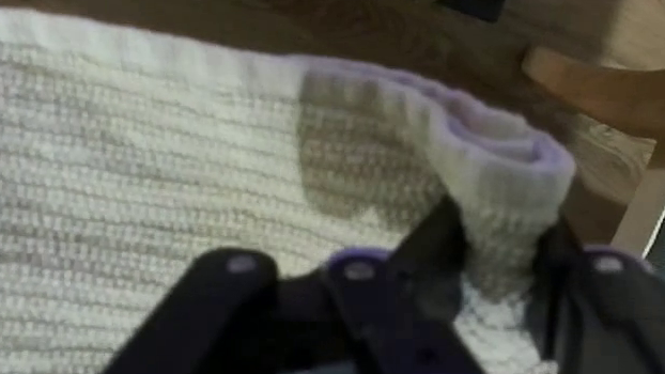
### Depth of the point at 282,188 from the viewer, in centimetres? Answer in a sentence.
Relative to the camera, the point at 282,188 sits at a depth of 17 centimetres.

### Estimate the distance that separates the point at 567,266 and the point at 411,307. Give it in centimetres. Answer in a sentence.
The point at 567,266 and the point at 411,307 are 4 centimetres apart.

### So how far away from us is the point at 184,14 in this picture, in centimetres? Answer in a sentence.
Measured from the camera, the point at 184,14 is 100 centimetres away.

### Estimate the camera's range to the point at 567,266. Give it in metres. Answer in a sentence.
The camera is separated from the point at 567,266 by 0.13 metres.

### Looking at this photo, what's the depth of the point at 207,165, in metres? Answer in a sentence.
The camera sees the point at 207,165 at a depth of 0.17 metres.

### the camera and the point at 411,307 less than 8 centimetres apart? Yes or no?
no

